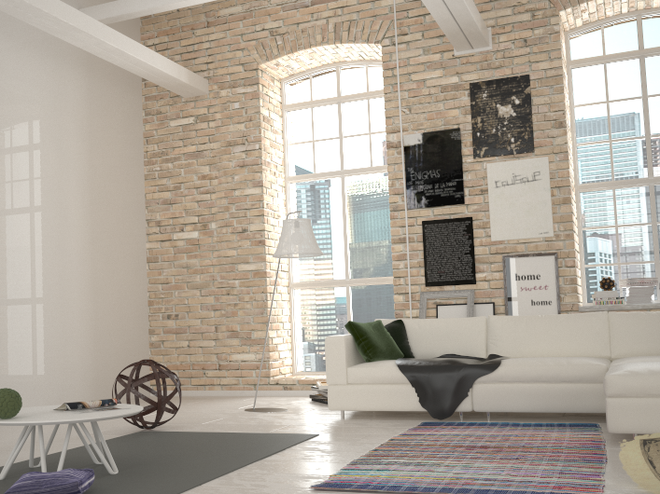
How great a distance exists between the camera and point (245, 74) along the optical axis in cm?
951

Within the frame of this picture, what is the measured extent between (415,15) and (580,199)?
2568mm

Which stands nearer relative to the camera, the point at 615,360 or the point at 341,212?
the point at 615,360

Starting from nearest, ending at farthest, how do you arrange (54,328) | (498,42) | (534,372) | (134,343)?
(534,372) → (54,328) → (498,42) → (134,343)

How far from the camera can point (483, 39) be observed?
329 inches

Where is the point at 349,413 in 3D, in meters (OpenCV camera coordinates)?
(0.16, 1.42, 7.13)

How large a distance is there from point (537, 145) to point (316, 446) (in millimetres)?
4392

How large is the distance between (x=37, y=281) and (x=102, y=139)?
1988 mm

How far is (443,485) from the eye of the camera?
3.92m

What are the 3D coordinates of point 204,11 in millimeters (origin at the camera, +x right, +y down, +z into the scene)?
(-1475, -2773, 9748)

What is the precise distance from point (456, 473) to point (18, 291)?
4.96 meters

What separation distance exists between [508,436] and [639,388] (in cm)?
92

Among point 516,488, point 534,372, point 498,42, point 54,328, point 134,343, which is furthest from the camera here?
point 134,343

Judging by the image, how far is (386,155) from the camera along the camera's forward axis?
31.5 ft

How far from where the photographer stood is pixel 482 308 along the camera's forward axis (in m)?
8.40

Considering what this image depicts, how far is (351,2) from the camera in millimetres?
9135

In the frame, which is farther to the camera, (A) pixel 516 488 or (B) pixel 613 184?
(B) pixel 613 184

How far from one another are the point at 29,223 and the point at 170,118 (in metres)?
2.58

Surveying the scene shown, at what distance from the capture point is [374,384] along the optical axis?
659 cm

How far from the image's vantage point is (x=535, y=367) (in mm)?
6194

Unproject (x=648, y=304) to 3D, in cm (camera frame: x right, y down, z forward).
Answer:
(290, 53, 791)

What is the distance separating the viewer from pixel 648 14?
28.8ft

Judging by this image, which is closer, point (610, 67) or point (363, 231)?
point (610, 67)
